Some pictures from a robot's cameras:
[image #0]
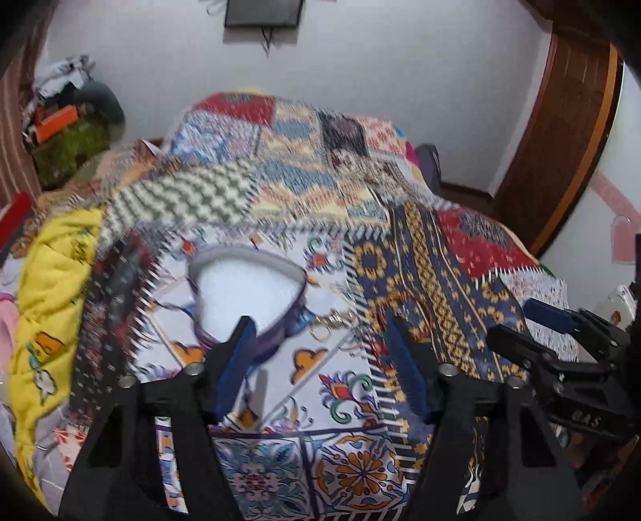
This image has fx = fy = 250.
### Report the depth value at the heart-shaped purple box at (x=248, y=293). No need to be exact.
~19 centimeters

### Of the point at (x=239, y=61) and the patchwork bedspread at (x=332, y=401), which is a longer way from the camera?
the point at (x=239, y=61)

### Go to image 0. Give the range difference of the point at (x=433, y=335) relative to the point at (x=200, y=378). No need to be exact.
~15 centimeters

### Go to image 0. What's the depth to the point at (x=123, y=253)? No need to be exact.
~21 centimeters

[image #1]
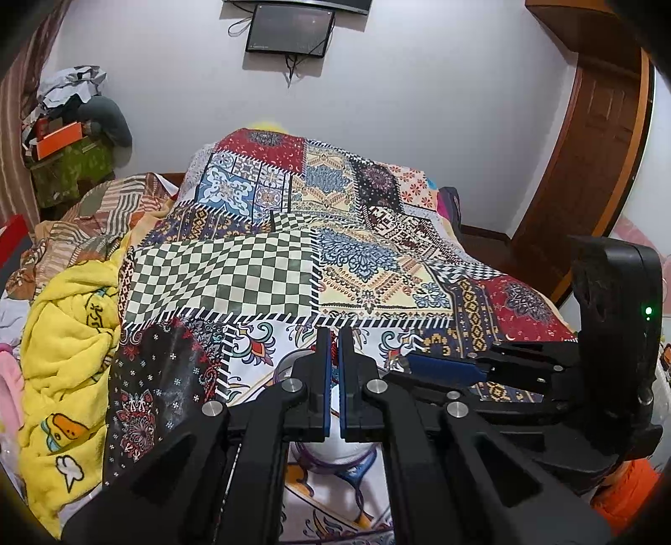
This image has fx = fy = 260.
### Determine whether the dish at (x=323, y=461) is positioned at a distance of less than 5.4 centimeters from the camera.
no

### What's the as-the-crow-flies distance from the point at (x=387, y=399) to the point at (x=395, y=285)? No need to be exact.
~24 centimeters

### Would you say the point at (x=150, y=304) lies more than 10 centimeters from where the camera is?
yes

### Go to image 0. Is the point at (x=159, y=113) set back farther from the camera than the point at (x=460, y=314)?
yes

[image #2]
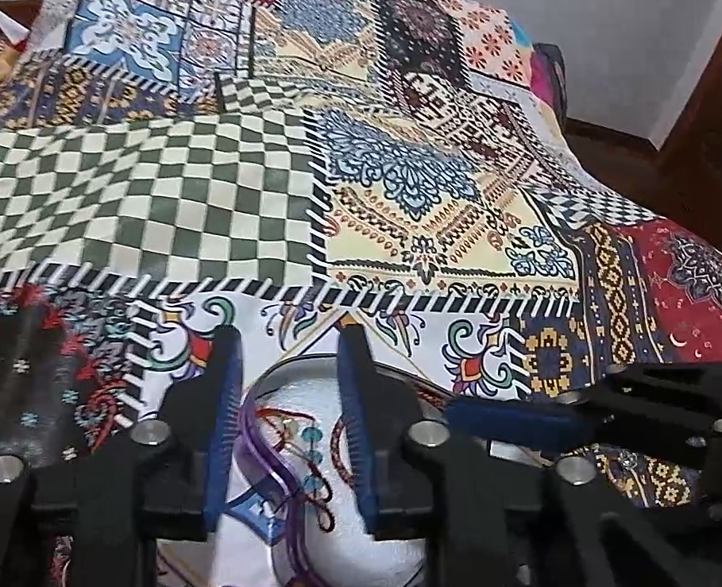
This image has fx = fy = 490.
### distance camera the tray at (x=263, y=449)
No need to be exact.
~17 centimeters

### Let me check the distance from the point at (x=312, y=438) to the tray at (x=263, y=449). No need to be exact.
~2 centimeters

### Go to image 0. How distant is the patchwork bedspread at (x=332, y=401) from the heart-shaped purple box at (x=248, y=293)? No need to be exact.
~10 centimeters

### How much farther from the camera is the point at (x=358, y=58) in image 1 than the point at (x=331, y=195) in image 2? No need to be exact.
74 centimeters

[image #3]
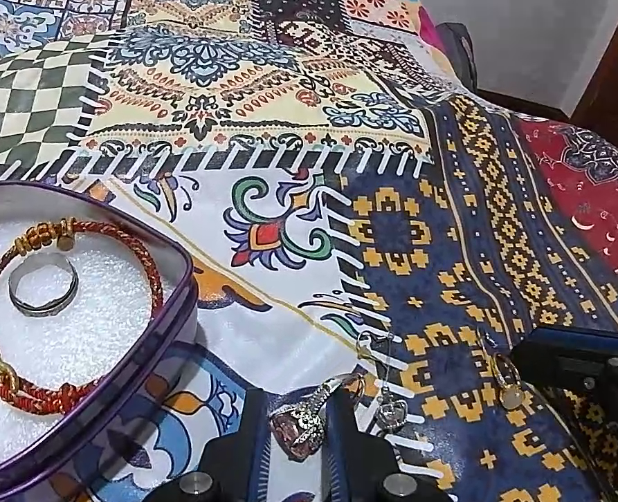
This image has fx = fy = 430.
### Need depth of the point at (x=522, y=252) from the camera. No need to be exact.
~21 centimeters

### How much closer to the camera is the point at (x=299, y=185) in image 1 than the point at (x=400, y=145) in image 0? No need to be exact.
12 centimeters

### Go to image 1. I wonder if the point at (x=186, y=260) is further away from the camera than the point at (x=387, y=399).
yes

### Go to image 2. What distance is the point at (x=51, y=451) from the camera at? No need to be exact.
~17 centimeters

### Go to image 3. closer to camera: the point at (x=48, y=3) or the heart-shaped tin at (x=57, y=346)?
the heart-shaped tin at (x=57, y=346)

